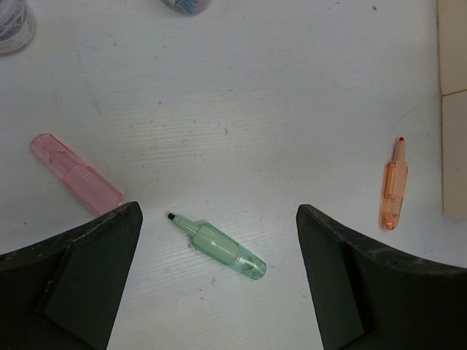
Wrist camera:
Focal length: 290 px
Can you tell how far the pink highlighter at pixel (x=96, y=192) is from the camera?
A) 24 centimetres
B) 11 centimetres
A)

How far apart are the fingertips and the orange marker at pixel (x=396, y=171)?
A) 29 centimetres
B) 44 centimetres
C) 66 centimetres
A)

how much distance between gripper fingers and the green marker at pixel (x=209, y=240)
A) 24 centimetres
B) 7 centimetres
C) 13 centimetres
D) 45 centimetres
C)

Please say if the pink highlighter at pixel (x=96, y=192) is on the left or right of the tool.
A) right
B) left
B)

